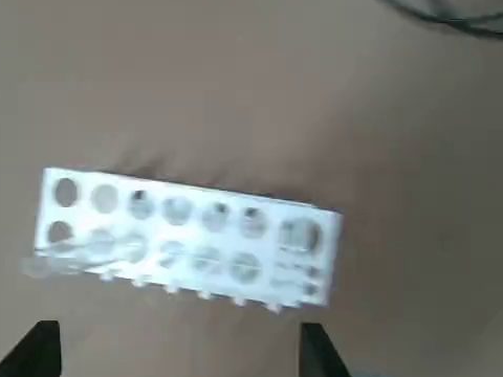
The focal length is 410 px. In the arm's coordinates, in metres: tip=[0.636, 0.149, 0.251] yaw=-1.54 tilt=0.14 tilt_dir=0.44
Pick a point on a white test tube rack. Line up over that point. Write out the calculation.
White test tube rack: pixel (187, 238)
Where the gripper would land: (208, 263)
Gap right in the image ~ -0.015 m
Gap up in the image ~ 0.019 m
Image right, in the arm's axes = (cos(yaw), sin(yaw)) = (cos(-1.54), sin(-1.54)) = (0.031, -1.000)
Image up, in the arm's axes = (-sin(yaw), cos(yaw)) = (1.000, 0.031)
Move = gap right * image right + gap up * image up = -0.015 * (0.031, -1.000) + 0.019 * (1.000, 0.031) = (0.019, 0.016) m
Goal = tip + move = (0.636, 0.149) + (0.019, 0.016) = (0.655, 0.165) m
Length of the move = sqrt(0.019**2 + 0.016**2) = 0.025 m
Already lined up (within 0.02 m)? 0.025 >= 0.02, so no
